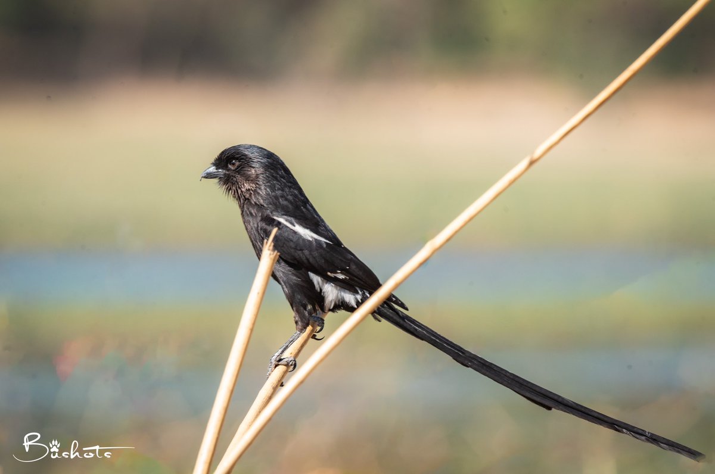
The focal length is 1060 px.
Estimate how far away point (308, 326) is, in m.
0.79
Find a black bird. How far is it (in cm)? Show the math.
Location: (351, 280)
Edges: (204, 173), (698, 459)
Span in pixels = sqrt((698 - 204)^2 + (459 - 173)^2) = 571 px
Physical span: about 43.5 cm
Distance = focal length * physical span / span in pixels = 1060 * 43.5 / 571 = 80.8 cm
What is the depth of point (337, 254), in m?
0.81
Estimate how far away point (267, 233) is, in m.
0.82
